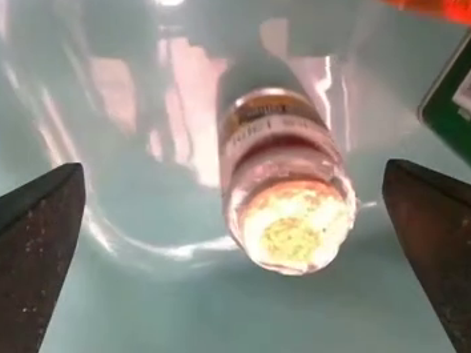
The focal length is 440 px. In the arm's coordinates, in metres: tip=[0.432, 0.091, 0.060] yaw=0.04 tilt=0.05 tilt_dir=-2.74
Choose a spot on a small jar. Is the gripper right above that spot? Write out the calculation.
Small jar: at (286, 188)
Spot straight below the gripper: (242, 141)
Gap right in the image ≈ 0.011 m
Gap up in the image ≈ -0.004 m
Image right, in the arm's axes = (cos(yaw), sin(yaw)) = (cos(0.04), sin(0.04)) = (0.999, 0.040)
Image up, in the arm's axes = (-sin(yaw), cos(yaw)) = (-0.040, 0.999)
Move = gap right × image right + gap up × image up = 0.011 × (0.999, 0.040) + (-0.004) × (-0.040, 0.999) = (0.011, -0.004) m
Goal = tip + move = (0.432, 0.091) + (0.011, -0.004) = (0.443, 0.087) m
Distance to move = √(0.011² + (-0.004)²) = 0.012 m
Lined up (within 0.02 m)? 0.012 < 0.02, so yes
